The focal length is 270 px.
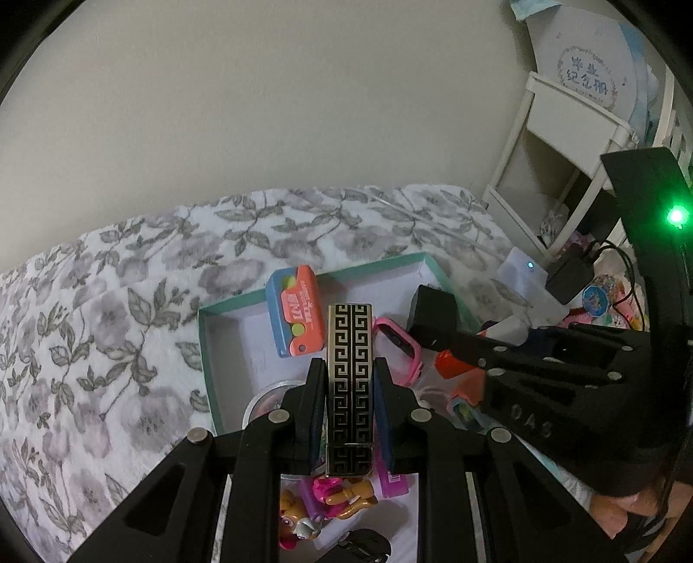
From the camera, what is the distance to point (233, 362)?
0.202 meters

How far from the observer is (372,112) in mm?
316

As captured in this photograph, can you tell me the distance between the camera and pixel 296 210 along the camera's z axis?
0.330 metres

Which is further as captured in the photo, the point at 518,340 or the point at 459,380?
the point at 459,380

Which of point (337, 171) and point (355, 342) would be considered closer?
point (355, 342)

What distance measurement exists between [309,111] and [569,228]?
0.425 m

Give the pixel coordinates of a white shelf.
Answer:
[563,143]

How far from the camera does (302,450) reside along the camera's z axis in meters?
0.068

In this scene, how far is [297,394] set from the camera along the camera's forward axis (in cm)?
9.5

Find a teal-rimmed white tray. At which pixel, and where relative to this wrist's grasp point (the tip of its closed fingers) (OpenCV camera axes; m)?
[373, 267], offset (0.027, -0.063, 0.122)

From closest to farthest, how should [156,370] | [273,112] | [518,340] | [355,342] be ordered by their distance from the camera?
[355,342], [518,340], [156,370], [273,112]

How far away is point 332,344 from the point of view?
0.382 feet

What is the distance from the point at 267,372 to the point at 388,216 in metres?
0.252

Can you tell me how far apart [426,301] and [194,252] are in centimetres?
25.7

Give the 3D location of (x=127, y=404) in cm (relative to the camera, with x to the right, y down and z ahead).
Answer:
(-19.3, 9.5, 16.2)

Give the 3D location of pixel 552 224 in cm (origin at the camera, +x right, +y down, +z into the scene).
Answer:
(54.0, -19.2, 52.2)

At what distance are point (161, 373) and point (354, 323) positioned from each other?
187 mm

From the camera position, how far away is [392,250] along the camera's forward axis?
300 mm

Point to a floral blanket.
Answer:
(108, 325)

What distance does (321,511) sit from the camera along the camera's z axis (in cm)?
10.9
